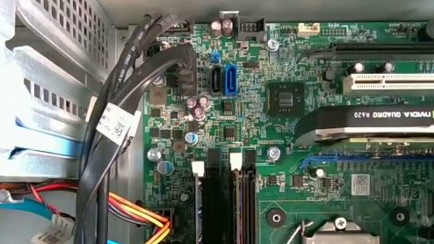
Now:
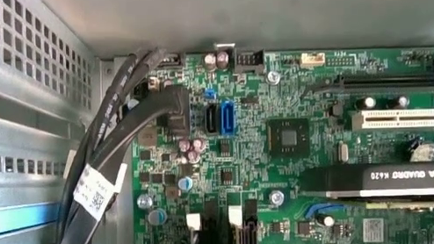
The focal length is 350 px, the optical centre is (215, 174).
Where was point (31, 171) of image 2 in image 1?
[61, 107]
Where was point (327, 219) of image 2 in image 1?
[319, 171]
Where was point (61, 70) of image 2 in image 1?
[85, 28]
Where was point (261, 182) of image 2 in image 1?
[260, 138]
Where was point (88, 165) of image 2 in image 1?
[109, 103]
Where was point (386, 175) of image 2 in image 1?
[367, 115]
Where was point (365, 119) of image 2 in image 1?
[354, 82]
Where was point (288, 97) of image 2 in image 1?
[286, 63]
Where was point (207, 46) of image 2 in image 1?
[213, 17]
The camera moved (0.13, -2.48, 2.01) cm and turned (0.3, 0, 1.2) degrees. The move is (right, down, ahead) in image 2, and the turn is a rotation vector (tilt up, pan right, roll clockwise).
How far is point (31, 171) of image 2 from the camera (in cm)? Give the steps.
In image 1: (61, 107)
Lens distortion: small
Corrected for the turn = (61, 107) rotated by (-0.3, 0, -1.2) degrees = (60, 112)
Parallax in y = 112 − 171 = -59 px
Pixels from centre = 112 − 174 = -62 px
Depth = (focal length × move down − pixels from centre × move ahead) ÷ parallax = (350 × (-2.48) − (-62) × 2.01) ÷ (-59) = (-868 − (-124.62)) ÷ (-59) = -743.38 ÷ (-59) = 12.6 cm
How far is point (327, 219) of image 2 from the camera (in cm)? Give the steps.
In image 1: (319, 171)
Lens distortion: small
Corrected for the turn = (319, 171) rotated by (-0.3, 0, -1.2) degrees = (319, 171)
Parallax in y = 171 − 219 = -48 px
Pixels from centre = 171 − 174 = -3 px
Depth = (focal length × move down − pixels from centre × move ahead) ÷ parallax = (350 × (-2.48) − (-3) × 2.01) ÷ (-48) = (-868 − (-6.03)) ÷ (-48) = -861.97 ÷ (-48) = 18.0 cm
